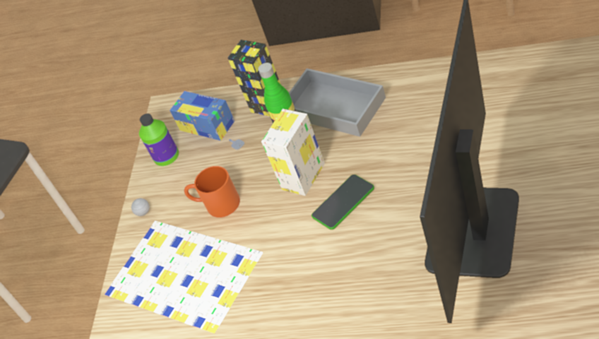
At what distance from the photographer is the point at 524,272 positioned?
1.784 meters

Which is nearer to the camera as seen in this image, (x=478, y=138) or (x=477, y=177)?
(x=477, y=177)

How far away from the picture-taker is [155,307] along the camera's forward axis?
1958 mm

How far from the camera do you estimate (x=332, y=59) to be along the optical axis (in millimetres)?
3619

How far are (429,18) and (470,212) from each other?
1979 mm

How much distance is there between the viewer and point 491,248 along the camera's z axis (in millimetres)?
1826

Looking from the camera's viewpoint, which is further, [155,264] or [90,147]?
[90,147]

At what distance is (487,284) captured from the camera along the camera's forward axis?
70.33 inches

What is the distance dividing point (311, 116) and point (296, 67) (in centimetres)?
150.0

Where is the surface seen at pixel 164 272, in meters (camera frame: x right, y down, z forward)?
(-0.294, 0.225, 2.015)

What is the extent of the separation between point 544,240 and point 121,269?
914 millimetres

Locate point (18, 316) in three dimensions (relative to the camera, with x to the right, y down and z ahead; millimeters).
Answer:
(-970, 505, 3177)

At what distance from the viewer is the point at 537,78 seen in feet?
6.906

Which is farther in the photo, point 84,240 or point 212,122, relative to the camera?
point 84,240

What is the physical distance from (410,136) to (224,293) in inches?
21.68

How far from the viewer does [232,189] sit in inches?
80.81

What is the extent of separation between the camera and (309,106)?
2.233 meters

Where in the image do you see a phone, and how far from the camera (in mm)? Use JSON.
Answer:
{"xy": [342, 201], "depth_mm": 2005}
